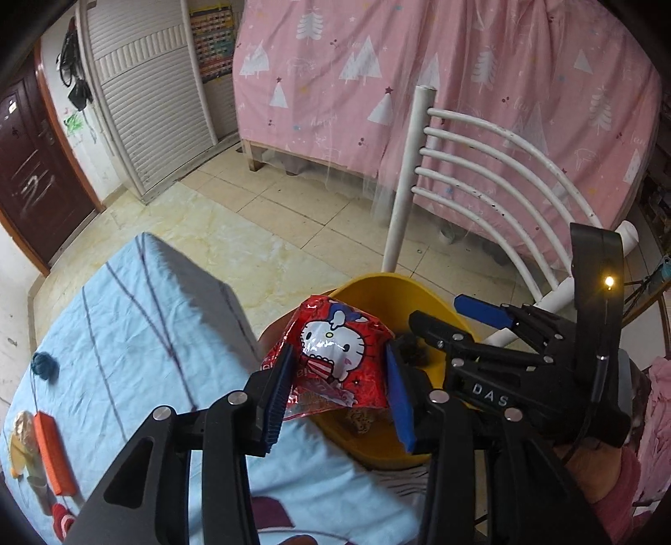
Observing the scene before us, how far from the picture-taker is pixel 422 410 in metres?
0.073

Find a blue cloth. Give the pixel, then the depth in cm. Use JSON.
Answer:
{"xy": [125, 336], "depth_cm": 17.0}

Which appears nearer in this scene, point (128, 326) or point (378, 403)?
point (378, 403)

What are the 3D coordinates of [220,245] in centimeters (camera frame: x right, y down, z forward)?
(-59.6, -20.7, 121.6)

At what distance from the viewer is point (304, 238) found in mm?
1231

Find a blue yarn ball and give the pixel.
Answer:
(43,365)

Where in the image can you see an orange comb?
[52, 445]

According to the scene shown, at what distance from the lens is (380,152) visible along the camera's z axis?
3.236 feet

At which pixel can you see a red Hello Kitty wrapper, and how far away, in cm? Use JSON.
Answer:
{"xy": [335, 348], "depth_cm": 10.8}

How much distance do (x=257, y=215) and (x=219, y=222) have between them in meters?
0.228

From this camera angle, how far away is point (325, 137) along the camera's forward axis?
1.090 m

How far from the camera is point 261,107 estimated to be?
3.649 ft

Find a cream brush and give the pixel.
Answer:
[20,440]

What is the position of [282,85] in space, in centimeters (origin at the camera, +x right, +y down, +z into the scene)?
(-27.0, -98.9, 96.7)

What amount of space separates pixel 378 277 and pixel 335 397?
0.804ft

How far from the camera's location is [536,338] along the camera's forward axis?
0.499 feet

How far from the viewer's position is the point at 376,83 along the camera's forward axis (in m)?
0.801

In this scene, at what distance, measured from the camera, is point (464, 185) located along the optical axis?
330mm

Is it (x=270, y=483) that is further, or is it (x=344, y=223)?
(x=344, y=223)

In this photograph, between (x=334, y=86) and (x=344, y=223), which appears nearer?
(x=334, y=86)

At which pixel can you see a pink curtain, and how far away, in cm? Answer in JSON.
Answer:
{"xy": [461, 105], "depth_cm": 69.4}

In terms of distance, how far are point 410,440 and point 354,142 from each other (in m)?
1.178

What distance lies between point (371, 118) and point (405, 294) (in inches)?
35.44
